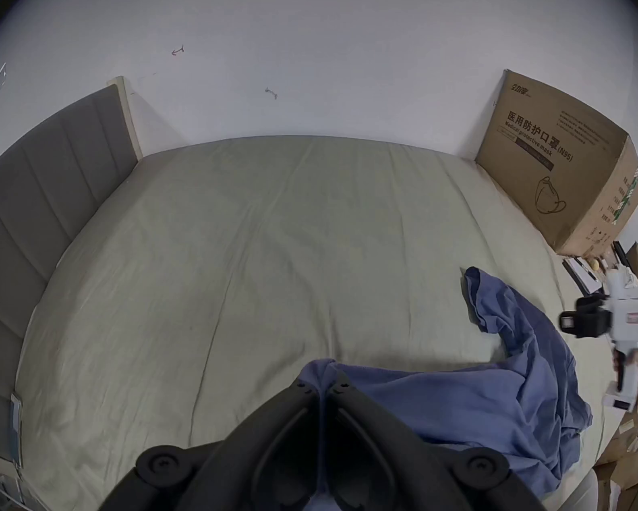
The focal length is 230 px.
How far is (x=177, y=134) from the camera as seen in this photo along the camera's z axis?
28.77 inches

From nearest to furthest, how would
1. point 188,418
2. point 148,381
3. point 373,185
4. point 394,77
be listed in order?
point 188,418
point 148,381
point 373,185
point 394,77

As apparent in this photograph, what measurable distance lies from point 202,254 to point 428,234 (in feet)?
1.443

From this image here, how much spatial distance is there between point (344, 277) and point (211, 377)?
0.784 feet

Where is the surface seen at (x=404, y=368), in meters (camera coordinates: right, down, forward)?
(0.111, 0.144, 0.257)

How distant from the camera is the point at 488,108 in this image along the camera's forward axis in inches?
27.04

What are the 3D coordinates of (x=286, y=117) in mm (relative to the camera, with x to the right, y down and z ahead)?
(-123, -519, 755)

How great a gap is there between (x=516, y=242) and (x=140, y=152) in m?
1.376

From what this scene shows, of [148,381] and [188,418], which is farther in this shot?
[148,381]

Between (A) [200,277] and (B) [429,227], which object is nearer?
(A) [200,277]

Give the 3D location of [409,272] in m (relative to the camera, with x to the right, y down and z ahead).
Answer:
(0.153, 0.027, 0.368)

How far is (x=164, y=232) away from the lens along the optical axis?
0.407 meters

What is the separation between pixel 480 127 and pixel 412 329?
3.368 ft

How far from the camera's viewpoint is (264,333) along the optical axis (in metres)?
0.283

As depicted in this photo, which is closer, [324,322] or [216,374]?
[216,374]

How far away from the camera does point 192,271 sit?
34.5 cm

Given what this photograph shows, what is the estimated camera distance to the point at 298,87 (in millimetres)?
677

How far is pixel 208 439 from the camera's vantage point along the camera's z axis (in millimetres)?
183

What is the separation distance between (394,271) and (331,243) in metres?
0.119

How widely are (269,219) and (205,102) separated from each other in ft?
2.099

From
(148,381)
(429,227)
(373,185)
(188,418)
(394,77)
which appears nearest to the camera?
(188,418)

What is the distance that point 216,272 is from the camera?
1.136 ft

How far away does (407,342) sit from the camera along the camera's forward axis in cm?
28.2
